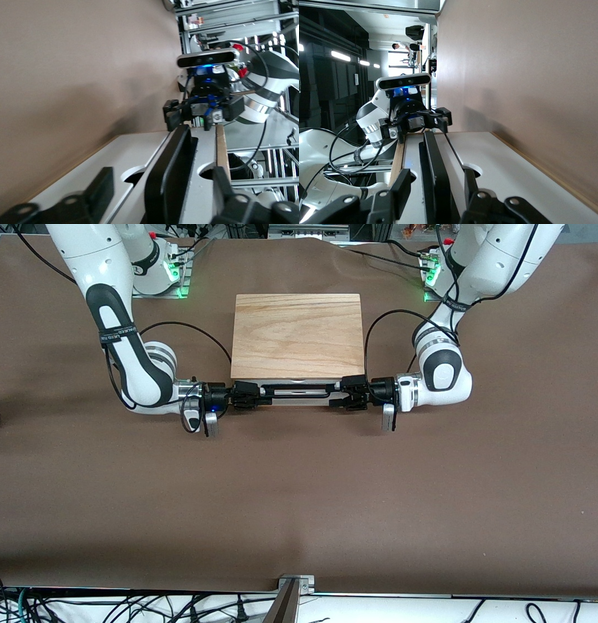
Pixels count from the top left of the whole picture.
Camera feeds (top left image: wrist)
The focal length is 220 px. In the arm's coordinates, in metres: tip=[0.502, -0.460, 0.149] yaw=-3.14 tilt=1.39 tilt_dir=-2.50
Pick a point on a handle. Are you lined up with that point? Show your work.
Handle: pixel (177, 163)
Where the gripper would land, going straight down: (163, 174)
Gap right in the image ≈ 0.027 m
Gap up in the image ≈ 0.015 m
Image right, in the arm's axes = (cos(yaw), sin(yaw)) = (cos(-3.14), sin(-3.14)) = (-1.000, -0.002)
Image up, in the arm's axes = (-sin(yaw), cos(yaw)) = (0.002, -1.000)
Move = gap right × image right + gap up × image up = 0.027 × (-1.000, -0.002) + 0.015 × (0.002, -1.000) = (-0.027, -0.015) m
Target = tip + move = (0.502, -0.460) + (-0.027, -0.015) = (0.475, -0.475) m
Length of the move = √((-0.027)² + (-0.015)²) = 0.031 m
Lined up (within 0.02 m)? 0.031 ≥ 0.02, so no
